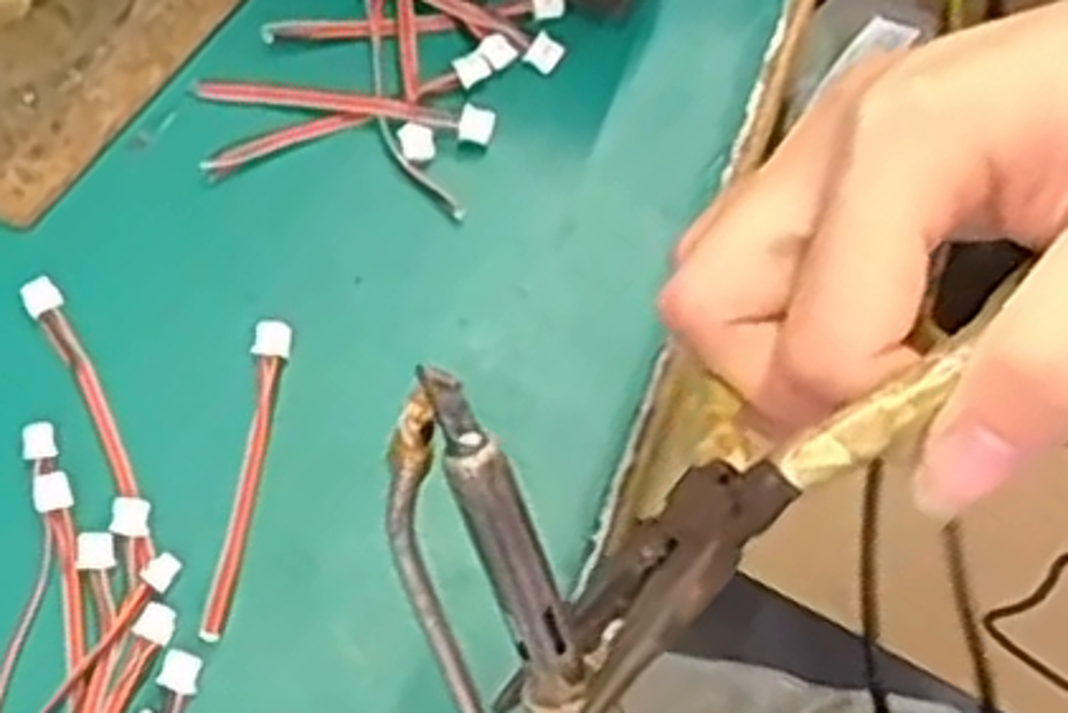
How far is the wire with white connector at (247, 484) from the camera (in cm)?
34.7
